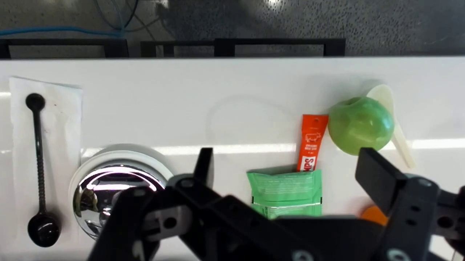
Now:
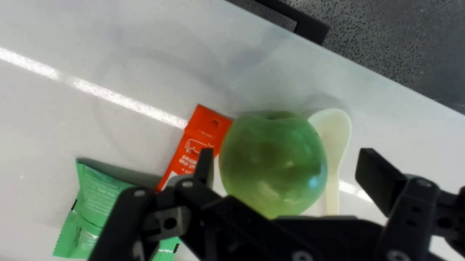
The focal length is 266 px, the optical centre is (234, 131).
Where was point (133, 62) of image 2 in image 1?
[263, 107]
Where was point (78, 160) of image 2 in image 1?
[247, 172]
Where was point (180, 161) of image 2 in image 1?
[305, 148]
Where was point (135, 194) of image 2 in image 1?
on the gripper
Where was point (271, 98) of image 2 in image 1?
[340, 94]
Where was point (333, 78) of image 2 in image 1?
[370, 70]
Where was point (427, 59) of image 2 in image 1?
[421, 9]
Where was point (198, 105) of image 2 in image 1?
[303, 115]
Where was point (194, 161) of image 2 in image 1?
[313, 145]
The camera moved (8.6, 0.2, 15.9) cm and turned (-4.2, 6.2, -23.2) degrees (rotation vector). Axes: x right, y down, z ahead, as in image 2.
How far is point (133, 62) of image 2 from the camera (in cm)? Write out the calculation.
Same point in image 1: (263, 107)
Lens distortion: small
Without the rotation = (263, 107) rotated by (4.2, -6.2, 23.2) degrees = (246, 96)
Disparity in x = 246 − 133 = 113 px
Pixels from centre = 246 − 234 = 12 px
Depth = (focal length × move right − pixels from centre × move ahead) ÷ disparity = (266 × 8.6 − 12 × 15.9) ÷ 113 = (2287.6 − 190.8) ÷ 113 = 2096.8 ÷ 113 = 18.6 cm
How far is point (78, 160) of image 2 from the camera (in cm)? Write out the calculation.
Same point in image 1: (247, 172)
Lens distortion: small
Without the rotation = (247, 172) rotated by (4.2, -6.2, 23.2) degrees = (206, 149)
Disparity in x = 206 − 78 = 128 px
Pixels from centre = 206 − 234 = -28 px
Depth = (focal length × move right − pixels from centre × move ahead) ÷ disparity = (266 × 8.6 − (-28) × 15.9) ÷ 128 = (2287.6 − (-445.2)) ÷ 128 = 2732.8 ÷ 128 = 21.4 cm
